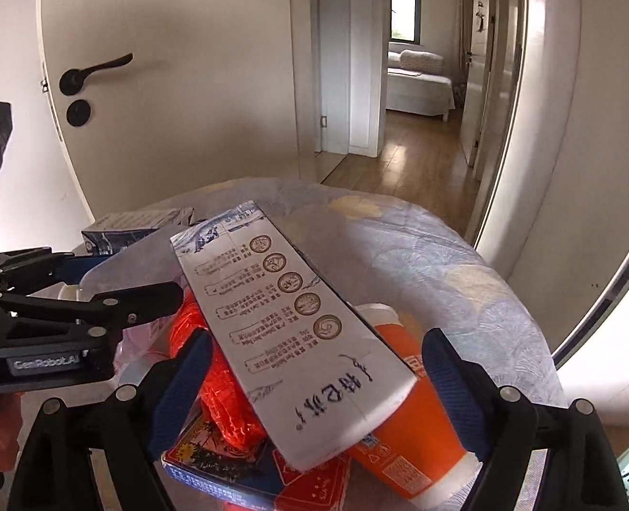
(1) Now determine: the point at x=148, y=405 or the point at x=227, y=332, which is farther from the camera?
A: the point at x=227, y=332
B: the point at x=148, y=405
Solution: A
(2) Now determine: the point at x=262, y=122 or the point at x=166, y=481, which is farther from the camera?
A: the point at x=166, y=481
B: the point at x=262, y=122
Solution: B
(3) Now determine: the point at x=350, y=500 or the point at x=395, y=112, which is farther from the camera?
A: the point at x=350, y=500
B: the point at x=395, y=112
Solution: B
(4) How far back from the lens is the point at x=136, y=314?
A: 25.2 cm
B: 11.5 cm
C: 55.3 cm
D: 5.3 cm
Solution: B
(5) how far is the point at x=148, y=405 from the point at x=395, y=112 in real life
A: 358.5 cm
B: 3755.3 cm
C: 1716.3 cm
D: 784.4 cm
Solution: A
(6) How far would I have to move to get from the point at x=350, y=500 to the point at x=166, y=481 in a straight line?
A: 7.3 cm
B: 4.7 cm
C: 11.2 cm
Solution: C
